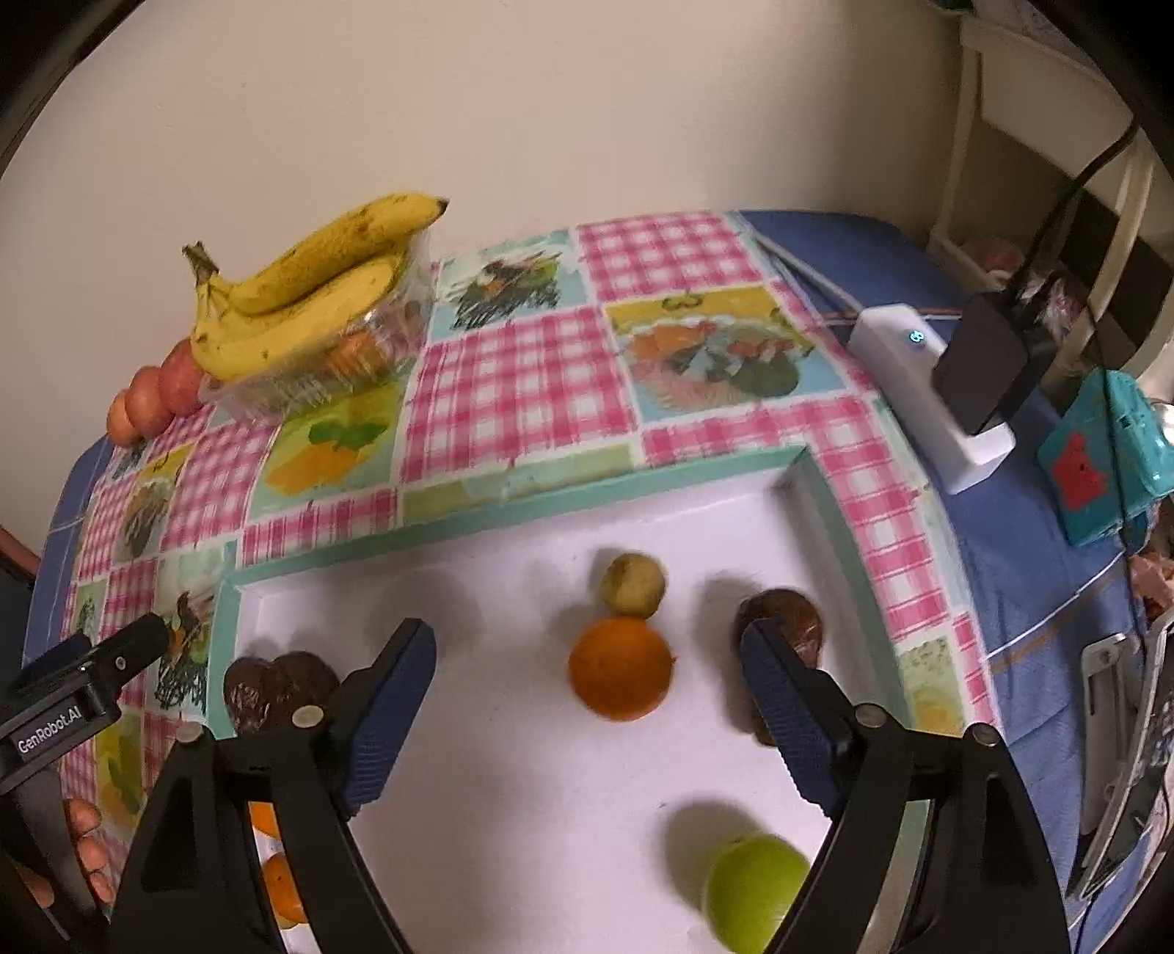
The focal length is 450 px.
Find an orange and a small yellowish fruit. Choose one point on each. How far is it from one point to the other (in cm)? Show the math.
Orange: pixel (621, 674), depth ≈ 13.7 cm
Small yellowish fruit: pixel (632, 583), depth ≈ 15.5 cm
Offset across the image ≈ 2.8 cm
Depth offset = 15.5 − 13.7 = 1.8 cm
Straight-line distance = √(offset across the image² + depth offset²) = √(2.8² + 1.8²) = 3.3 cm
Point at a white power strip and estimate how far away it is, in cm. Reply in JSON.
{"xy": [924, 382], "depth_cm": 18.0}
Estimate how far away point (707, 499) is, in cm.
18.6
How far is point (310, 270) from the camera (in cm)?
23.1
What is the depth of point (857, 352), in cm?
22.3
